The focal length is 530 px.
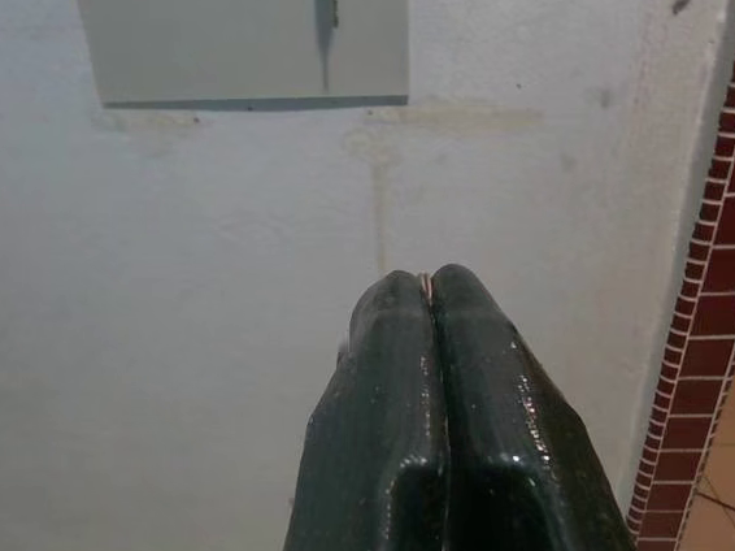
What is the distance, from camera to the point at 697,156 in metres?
0.48

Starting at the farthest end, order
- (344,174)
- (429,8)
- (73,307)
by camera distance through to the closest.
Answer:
(73,307), (344,174), (429,8)

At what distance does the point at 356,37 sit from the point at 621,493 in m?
0.65

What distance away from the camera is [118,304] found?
610 millimetres

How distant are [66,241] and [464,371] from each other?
2.020 ft

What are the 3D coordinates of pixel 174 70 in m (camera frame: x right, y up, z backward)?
(-0.178, 0.189, -0.481)

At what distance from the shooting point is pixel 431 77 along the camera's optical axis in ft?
1.53

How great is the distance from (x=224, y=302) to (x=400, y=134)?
27.4cm

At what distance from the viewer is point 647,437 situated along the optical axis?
622 mm

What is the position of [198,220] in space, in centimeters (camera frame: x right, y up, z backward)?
(-17.8, 5.8, -55.2)

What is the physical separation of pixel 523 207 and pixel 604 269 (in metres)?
0.11

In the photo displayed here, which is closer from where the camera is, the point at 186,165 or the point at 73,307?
the point at 186,165

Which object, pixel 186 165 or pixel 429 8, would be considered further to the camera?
pixel 186 165

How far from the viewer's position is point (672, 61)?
44.5 centimetres

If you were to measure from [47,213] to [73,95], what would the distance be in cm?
13.8

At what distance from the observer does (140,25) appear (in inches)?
18.33

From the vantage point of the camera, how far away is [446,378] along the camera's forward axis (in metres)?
0.07

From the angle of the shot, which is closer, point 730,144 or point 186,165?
point 730,144

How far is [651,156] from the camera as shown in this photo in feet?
1.59

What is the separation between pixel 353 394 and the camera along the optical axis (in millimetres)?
64

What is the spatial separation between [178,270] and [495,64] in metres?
0.39

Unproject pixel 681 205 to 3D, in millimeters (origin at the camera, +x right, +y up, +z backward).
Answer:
(308, 68, -503)

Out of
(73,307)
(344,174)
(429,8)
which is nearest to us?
(429,8)
